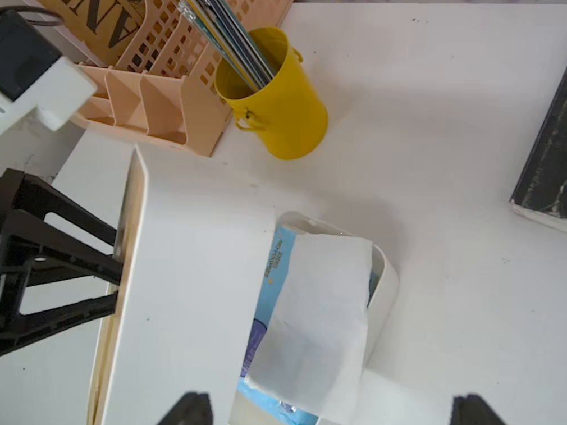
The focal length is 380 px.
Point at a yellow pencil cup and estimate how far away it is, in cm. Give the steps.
Pixel: (283, 113)
Edges: (235, 117), (307, 77)
Size in pixels = √((307 - 235)² + (117 - 77)²) = 82 px
Physical size ≈ 9.1 cm
Depth = focal length · physical size / size in pixels = 380 · 9.1 / 82 = 42.2 cm
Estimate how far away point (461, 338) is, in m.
0.330
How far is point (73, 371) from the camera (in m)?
0.470
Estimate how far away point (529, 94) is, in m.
0.404
